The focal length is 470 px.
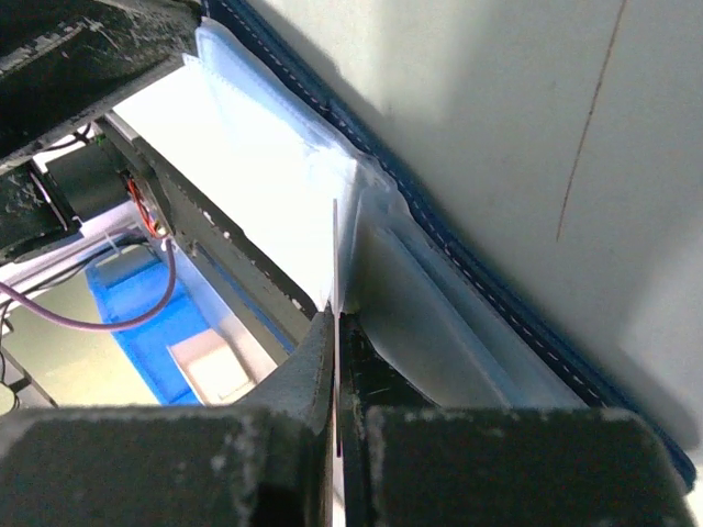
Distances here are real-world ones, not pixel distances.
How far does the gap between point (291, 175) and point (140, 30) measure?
6.0cm

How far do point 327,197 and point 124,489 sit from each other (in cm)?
10.0

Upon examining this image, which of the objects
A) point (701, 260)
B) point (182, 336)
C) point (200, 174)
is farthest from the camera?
point (182, 336)

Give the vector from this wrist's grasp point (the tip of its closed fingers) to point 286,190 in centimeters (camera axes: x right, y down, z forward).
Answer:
(-1.6, -4.1, 0.0)

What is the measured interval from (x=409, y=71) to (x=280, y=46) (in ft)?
0.15

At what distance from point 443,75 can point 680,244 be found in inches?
1.75

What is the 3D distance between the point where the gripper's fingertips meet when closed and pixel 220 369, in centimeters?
43.2

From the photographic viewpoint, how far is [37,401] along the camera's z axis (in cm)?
81.3

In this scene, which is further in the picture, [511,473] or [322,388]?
[322,388]

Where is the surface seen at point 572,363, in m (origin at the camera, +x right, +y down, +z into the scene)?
(0.042, 0.019, 0.090)

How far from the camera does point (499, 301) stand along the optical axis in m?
0.10

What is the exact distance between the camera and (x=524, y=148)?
0.08 meters

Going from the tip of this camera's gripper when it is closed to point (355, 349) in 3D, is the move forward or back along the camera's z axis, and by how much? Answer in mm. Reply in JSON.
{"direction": "back", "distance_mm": 41}

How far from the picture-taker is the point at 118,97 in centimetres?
14.5

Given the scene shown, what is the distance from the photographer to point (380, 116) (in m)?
0.10

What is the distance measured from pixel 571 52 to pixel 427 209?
0.147 ft

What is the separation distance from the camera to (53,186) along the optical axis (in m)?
0.40

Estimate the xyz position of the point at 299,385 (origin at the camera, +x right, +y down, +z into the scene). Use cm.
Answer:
(-1.0, 2.2, 8.6)

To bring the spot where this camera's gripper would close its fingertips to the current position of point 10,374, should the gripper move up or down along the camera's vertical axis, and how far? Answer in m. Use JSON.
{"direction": "down", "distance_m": 0.170}

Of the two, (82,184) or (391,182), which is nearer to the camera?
(391,182)

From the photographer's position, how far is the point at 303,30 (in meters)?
0.11

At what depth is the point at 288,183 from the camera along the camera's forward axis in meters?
0.14

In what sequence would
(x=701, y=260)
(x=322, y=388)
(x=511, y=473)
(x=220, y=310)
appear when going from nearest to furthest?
(x=511, y=473) → (x=701, y=260) → (x=322, y=388) → (x=220, y=310)

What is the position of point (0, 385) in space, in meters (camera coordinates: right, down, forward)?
(-0.596, 0.208, 0.778)

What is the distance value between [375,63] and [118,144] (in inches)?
15.14

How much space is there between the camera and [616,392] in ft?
0.28

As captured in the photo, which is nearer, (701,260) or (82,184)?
(701,260)
